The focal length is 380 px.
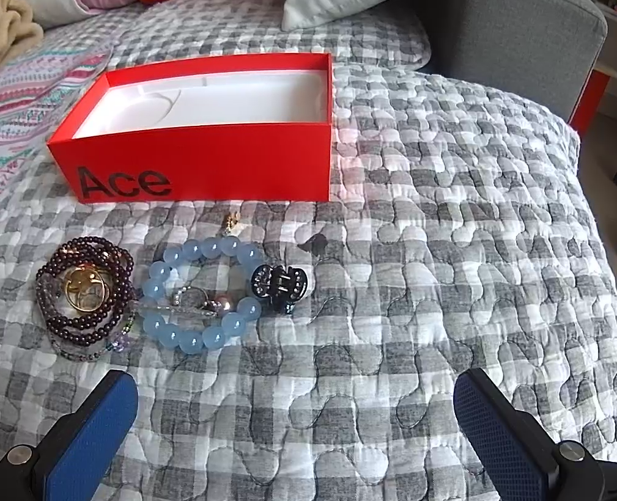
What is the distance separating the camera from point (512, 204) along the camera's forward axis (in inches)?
9.11

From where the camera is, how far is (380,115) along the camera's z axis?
0.949ft

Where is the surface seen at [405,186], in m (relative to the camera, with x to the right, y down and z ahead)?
(0.064, -0.043, 0.239)

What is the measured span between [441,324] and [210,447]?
12.6 cm

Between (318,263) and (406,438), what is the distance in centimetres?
10.2

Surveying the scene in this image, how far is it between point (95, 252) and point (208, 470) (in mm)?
143

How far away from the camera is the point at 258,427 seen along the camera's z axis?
0.149m

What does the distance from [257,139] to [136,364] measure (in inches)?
5.18

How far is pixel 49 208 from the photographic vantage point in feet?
0.766

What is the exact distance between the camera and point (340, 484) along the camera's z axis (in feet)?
0.434

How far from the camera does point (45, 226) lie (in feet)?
0.729

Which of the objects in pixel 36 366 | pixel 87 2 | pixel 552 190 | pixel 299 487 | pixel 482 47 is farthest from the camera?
pixel 87 2

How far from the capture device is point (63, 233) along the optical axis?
0.721 ft

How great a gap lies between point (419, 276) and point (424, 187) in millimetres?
72

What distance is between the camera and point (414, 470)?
13.5cm

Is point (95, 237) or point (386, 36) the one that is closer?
point (95, 237)

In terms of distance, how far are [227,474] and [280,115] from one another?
0.202m

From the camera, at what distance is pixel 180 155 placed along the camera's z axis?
0.202 metres

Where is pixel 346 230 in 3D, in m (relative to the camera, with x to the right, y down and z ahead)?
(0.022, -0.012, 0.217)

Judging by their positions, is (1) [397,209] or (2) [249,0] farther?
(2) [249,0]

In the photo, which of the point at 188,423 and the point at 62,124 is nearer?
the point at 188,423

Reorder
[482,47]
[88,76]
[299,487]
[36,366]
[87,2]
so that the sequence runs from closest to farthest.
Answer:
[299,487] < [36,366] < [482,47] < [88,76] < [87,2]

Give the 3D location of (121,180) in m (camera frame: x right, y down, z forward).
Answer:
(-0.120, -0.046, 0.218)
